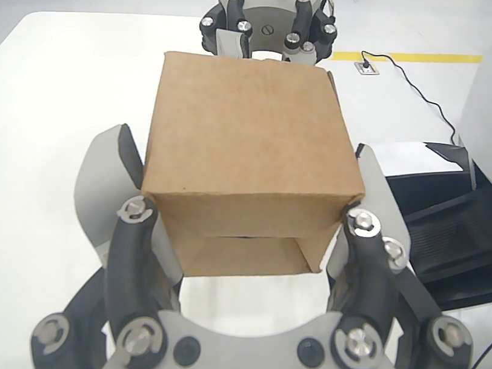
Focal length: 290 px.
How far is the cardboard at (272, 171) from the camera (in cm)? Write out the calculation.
Physical size ≈ 7.1 cm
Endpoints: (146, 160), (362, 179)
Apparent size = √((362 − 146)² + (179 − 160)²) = 217 px
Distance = focal length × physical size / apparent size = 290 × 7.1 / 217 = 9.5 cm
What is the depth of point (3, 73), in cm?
46.5
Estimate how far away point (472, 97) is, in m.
0.409
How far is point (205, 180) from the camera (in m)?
0.089
